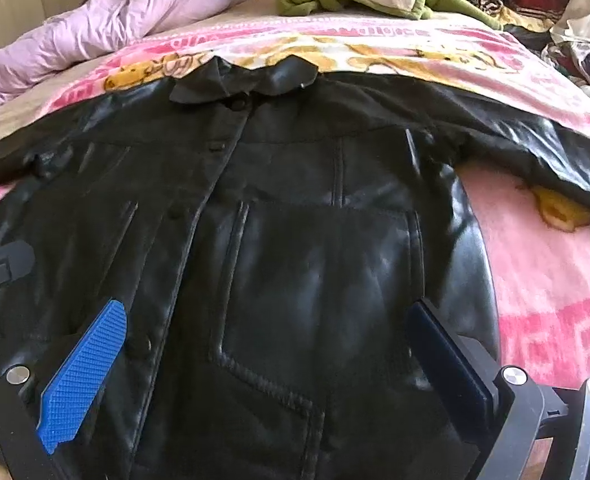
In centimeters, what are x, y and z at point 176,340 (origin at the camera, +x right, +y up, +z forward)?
(-7.4, -6.6, 20.5)

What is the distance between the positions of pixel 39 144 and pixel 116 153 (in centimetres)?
12.9

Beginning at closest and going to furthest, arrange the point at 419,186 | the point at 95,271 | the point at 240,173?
the point at 95,271, the point at 419,186, the point at 240,173

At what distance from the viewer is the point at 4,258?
0.12m

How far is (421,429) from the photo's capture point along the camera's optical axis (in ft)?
0.54

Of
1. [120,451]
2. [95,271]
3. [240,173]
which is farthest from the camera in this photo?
[240,173]

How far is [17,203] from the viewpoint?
0.918ft

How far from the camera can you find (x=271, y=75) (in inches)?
16.15

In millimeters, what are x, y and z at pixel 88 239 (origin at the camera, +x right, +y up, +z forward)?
(-169, -3, 248)

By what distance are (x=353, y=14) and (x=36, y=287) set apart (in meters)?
1.01

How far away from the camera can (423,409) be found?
16.9 cm

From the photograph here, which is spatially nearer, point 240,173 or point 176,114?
point 240,173

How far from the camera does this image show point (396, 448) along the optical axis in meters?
0.16

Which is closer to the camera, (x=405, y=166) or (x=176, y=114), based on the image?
(x=405, y=166)

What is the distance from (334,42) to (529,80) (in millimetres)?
385

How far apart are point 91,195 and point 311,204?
8.11 inches

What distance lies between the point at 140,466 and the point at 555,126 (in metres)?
0.49

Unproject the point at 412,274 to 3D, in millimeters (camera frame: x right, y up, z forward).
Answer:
(78, -24, 223)

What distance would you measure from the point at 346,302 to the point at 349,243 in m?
0.05

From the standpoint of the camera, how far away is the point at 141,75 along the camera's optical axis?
541 millimetres

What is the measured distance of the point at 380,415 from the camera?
171mm

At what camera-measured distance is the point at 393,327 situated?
7.91 inches

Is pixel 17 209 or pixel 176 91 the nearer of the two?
pixel 17 209
